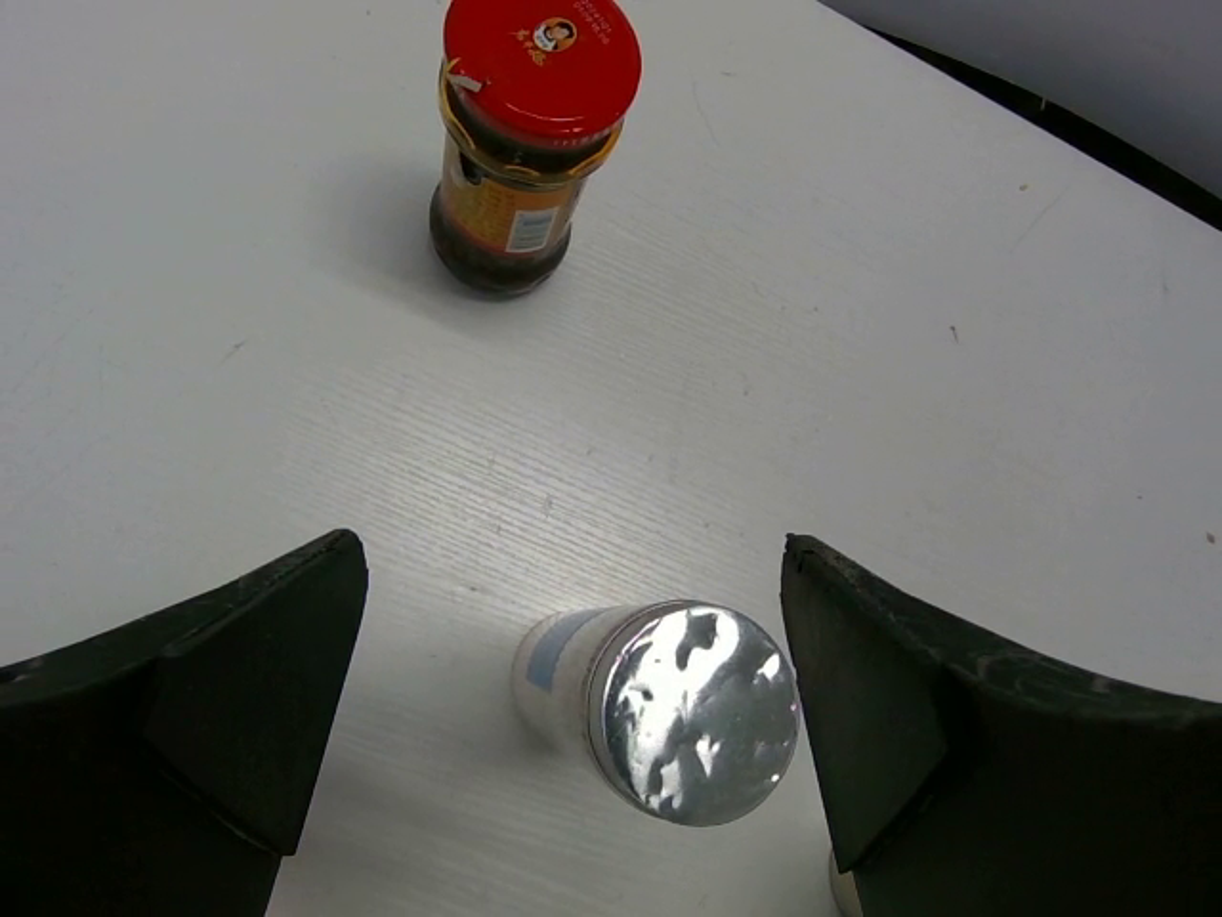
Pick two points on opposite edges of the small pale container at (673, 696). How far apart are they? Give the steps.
Real size: about 5.4 cm
Opposite edges: (603, 774), (727, 609)
Size in pixels = sqrt((727 - 603)^2 + (774 - 609)^2) = 206 px
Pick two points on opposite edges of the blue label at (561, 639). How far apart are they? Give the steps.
Real size: about 2.9 cm
Opposite edges: (534, 682), (578, 613)
Size in pixels = sqrt((578 - 534)^2 + (682 - 613)^2) = 82 px
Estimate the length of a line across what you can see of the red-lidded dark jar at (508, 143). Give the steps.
Real size: about 5.7 cm
Opposite edges: (447, 139), (609, 151)
Size in pixels = sqrt((609 - 447)^2 + (151 - 139)^2) = 162 px
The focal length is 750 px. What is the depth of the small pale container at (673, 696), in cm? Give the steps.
Distance from the camera = focal length * real size / size in pixels = 750 * 5.4 / 206 = 19.7 cm
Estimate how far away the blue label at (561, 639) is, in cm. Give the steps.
Distance from the camera = focal length * real size / size in pixels = 750 * 2.9 / 82 = 26.5 cm
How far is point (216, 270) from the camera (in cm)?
33.3
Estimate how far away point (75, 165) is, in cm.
32.7
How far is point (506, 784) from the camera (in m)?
0.32
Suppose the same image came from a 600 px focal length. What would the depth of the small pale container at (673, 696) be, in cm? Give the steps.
Distance from the camera = focal length * real size / size in pixels = 600 * 5.4 / 206 = 15.7 cm
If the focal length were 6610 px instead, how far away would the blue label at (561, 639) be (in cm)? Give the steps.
Distance from the camera = focal length * real size / size in pixels = 6610 * 2.9 / 82 = 233.8 cm
